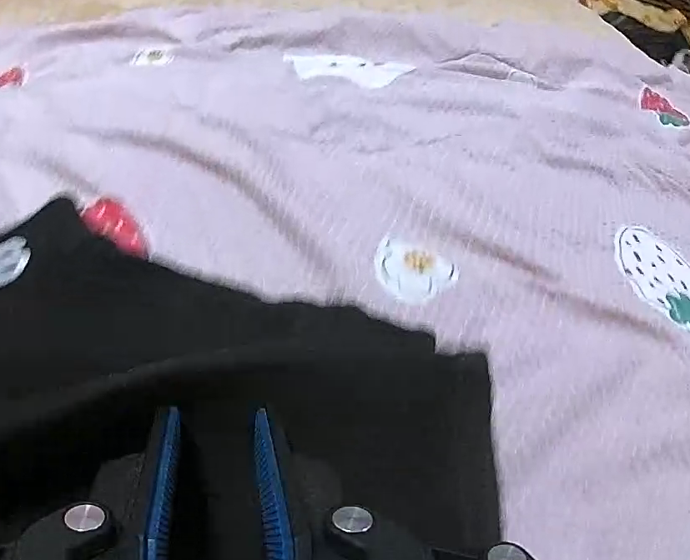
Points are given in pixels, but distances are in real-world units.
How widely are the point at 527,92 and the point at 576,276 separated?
0.658 feet

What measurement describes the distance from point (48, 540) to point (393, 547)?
0.170 ft

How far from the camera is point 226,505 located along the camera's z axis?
0.373 ft

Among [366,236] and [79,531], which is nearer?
[79,531]

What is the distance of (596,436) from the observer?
165mm

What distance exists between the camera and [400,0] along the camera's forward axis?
1.930ft

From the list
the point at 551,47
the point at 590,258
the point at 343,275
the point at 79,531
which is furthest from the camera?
the point at 551,47

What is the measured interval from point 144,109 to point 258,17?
185mm

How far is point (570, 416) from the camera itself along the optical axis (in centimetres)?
17.0

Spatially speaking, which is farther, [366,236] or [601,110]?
[601,110]

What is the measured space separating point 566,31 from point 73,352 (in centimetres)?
59.0

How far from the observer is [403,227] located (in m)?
0.229

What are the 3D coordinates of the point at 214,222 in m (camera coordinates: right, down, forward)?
(-0.057, -0.025, 0.219)

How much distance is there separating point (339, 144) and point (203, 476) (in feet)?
0.656

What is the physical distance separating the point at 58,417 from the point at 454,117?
284 millimetres

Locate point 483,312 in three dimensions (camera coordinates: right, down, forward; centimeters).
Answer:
(5.6, 1.2, 19.9)

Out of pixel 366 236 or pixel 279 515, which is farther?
pixel 366 236

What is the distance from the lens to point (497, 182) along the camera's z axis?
0.266 meters

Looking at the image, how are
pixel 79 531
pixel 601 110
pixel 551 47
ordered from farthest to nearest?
pixel 551 47 → pixel 601 110 → pixel 79 531

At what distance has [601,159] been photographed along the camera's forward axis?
30.5cm

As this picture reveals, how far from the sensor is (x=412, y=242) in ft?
0.728

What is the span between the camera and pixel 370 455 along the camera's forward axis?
0.127m

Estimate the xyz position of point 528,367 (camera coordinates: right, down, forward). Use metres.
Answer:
(0.071, 0.032, 0.183)
